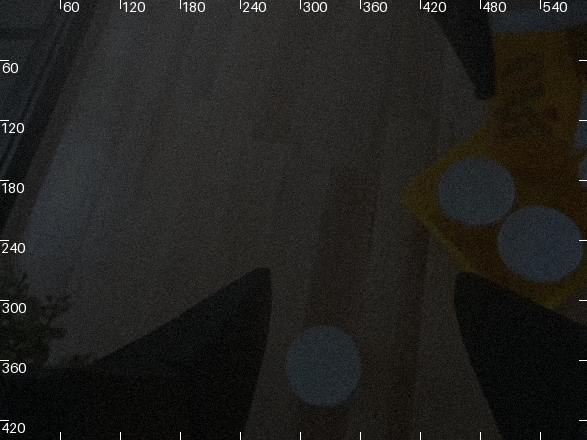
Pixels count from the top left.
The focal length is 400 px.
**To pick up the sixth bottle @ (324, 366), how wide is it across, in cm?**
5

